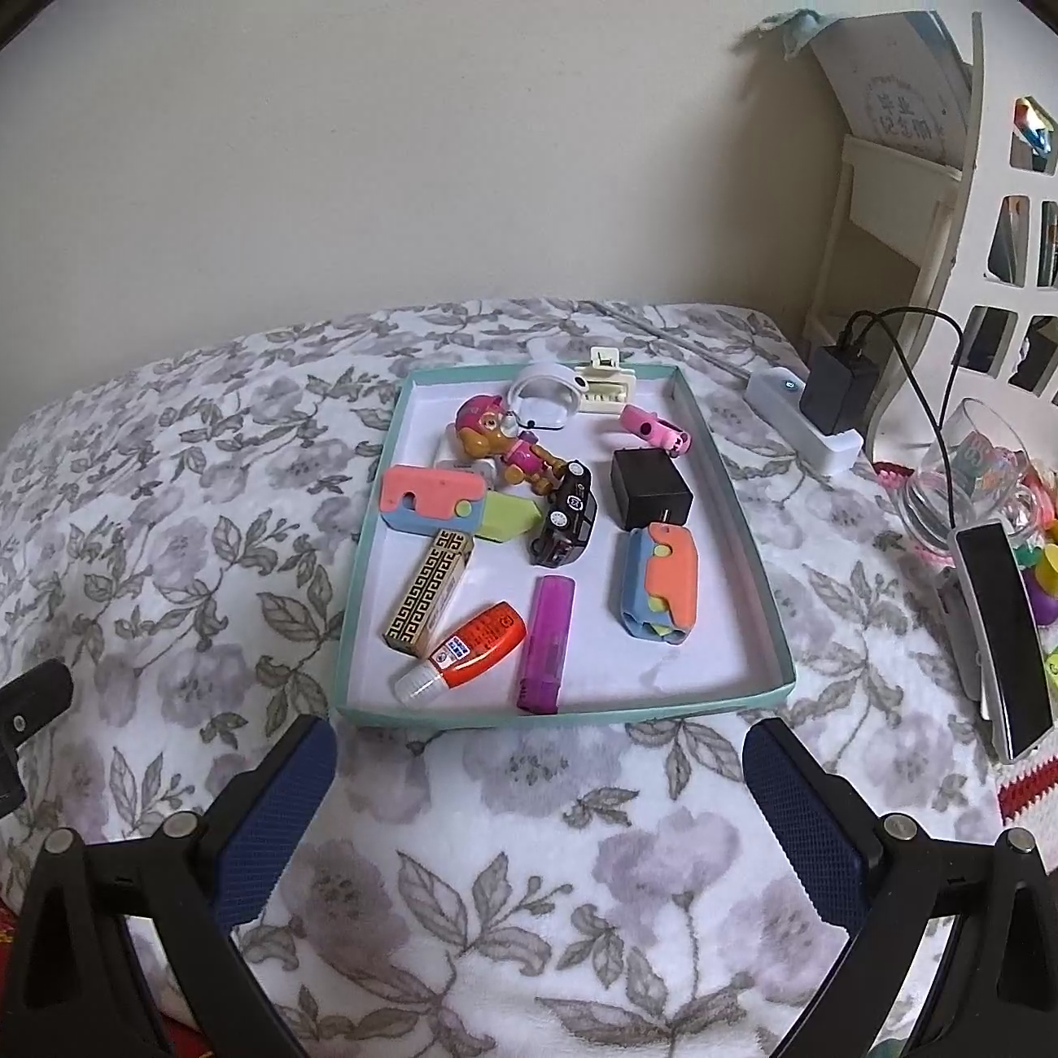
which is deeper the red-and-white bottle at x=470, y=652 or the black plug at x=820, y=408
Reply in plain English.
Of the red-and-white bottle at x=470, y=652 and the black plug at x=820, y=408, the camera is farther from the black plug.

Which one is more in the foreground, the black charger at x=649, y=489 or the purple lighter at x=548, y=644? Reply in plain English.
In this photo, of the black charger at x=649, y=489 and the purple lighter at x=548, y=644, the one closer to the camera is the purple lighter.

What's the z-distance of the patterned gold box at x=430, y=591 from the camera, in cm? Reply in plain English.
From the lens, the patterned gold box at x=430, y=591 is about 27.5 centimetres away.

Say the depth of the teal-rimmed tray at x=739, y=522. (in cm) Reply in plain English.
The distance from the camera to the teal-rimmed tray at x=739, y=522 is 29.3 centimetres.

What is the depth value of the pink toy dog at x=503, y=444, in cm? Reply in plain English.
The range from the camera to the pink toy dog at x=503, y=444 is 30.3 centimetres.

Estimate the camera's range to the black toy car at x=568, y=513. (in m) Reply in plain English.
The black toy car at x=568, y=513 is at a depth of 0.286 metres.

